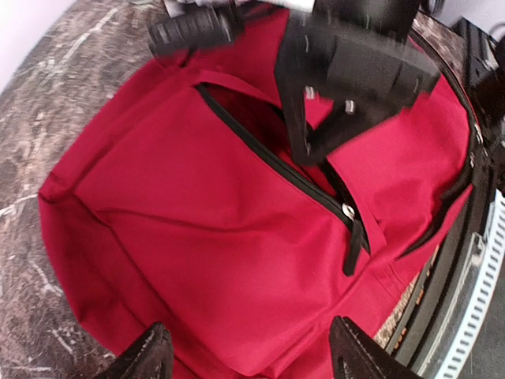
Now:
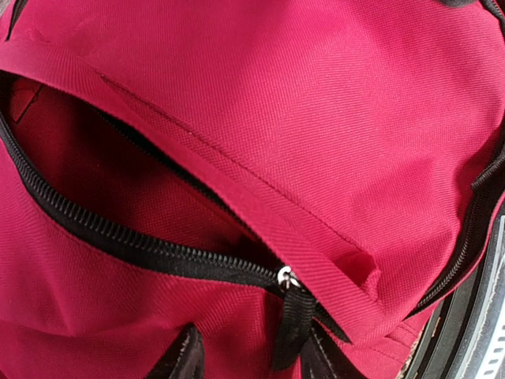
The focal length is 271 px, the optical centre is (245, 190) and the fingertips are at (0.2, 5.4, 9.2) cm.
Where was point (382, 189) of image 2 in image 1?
[391, 193]
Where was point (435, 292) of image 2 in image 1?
[415, 247]
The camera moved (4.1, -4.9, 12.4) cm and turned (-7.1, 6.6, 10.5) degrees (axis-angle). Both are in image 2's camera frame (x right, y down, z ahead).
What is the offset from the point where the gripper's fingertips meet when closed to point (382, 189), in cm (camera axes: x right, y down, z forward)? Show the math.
Match in image 1: (391, 193)
Lens distortion: too large to triangulate
Estimated depth ≈ 11.9 cm
Right of the camera ≈ 6.6 cm
Down from the camera ≈ 0.0 cm
Offset = (right, down, depth) - fingertips = (6.6, 0.0, 11.9) - (0.2, 5.4, 9.2) = (6.4, -5.4, 2.7) cm
Between the fingers? no
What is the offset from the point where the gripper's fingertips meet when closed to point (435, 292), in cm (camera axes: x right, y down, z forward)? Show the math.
Match in image 1: (415, 247)
Lens distortion: too large to triangulate
Estimated depth ≈ 9.8 cm
Right of the camera ≈ 8.8 cm
Down from the camera ≈ 4.7 cm
Offset = (right, down, depth) - fingertips = (8.8, 4.7, 9.8) - (0.2, 5.4, 9.2) = (8.6, -0.7, 0.6) cm
Between the fingers? no
